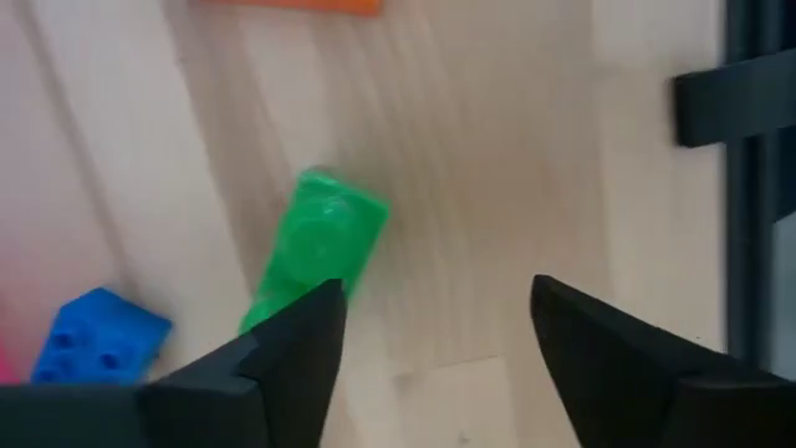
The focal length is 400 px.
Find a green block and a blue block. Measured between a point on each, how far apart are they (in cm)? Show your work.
Green block: pixel (332, 222), depth ~ 12.0 cm
Blue block: pixel (106, 337), depth ~ 13.9 cm
Difference across the image ~ 9.2 cm
Depth difference = 13.9 - 12.0 = 1.9 cm
Distance = sqrt(difference across the image**2 + depth difference**2) = sqrt(9.2**2 + 1.9**2) = 9.4 cm
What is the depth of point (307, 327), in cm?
7.5
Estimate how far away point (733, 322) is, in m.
0.165
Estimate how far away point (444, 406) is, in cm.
17.0
